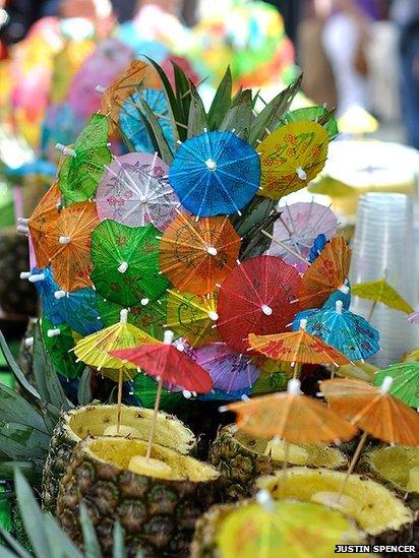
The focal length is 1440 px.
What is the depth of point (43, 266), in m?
1.287
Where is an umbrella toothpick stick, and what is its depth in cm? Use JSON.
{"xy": [157, 404], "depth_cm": 101.2}
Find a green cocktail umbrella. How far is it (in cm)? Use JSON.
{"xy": [84, 161], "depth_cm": 127.0}
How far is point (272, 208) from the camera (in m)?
1.277
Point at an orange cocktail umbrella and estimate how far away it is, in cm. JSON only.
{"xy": [290, 419], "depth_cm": 91.2}
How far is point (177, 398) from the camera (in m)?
1.256
